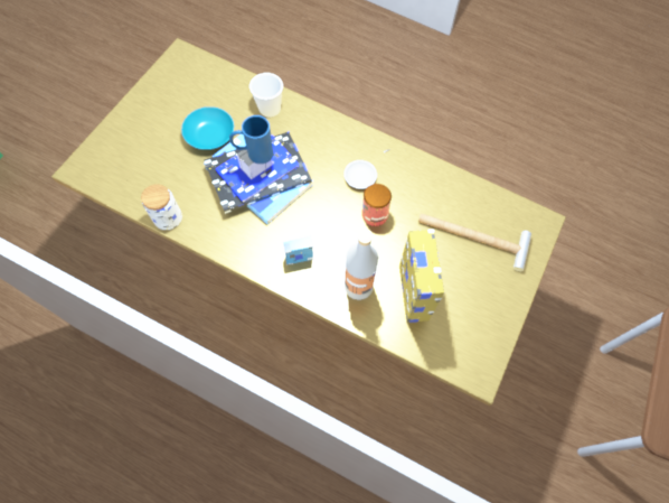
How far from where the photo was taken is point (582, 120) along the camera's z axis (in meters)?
2.400

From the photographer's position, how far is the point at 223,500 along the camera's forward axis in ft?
5.922

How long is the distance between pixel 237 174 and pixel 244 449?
36.41 inches

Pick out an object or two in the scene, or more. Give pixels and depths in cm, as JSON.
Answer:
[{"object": "can", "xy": [376, 204], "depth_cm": 140.7}, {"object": "bowl", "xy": [360, 174], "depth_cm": 156.5}, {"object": "cup", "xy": [267, 89], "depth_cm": 162.9}]

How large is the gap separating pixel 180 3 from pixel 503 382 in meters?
2.199

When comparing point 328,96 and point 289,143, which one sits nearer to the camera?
point 289,143

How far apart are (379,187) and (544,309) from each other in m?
0.995

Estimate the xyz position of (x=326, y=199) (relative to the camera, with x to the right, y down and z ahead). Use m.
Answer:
(-0.022, -0.142, 1.536)

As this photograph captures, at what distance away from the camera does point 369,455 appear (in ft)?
2.562

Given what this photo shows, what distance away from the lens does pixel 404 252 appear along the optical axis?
1348 millimetres

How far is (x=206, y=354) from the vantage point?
2.744ft

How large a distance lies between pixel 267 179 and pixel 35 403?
3.742 feet

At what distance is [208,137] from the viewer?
160.9cm

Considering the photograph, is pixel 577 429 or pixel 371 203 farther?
pixel 577 429

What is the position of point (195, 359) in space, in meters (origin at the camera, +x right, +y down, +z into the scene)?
(-0.201, 0.156, 0.834)

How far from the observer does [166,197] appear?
1396 millimetres

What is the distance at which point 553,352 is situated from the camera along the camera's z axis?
6.521 feet
